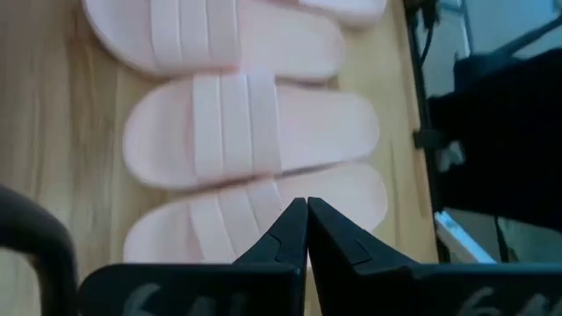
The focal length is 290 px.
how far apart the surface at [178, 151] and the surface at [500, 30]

107.7 inches.

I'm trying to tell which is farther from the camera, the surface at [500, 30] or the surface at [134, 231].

The surface at [500, 30].

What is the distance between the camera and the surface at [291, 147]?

10.7 inches.

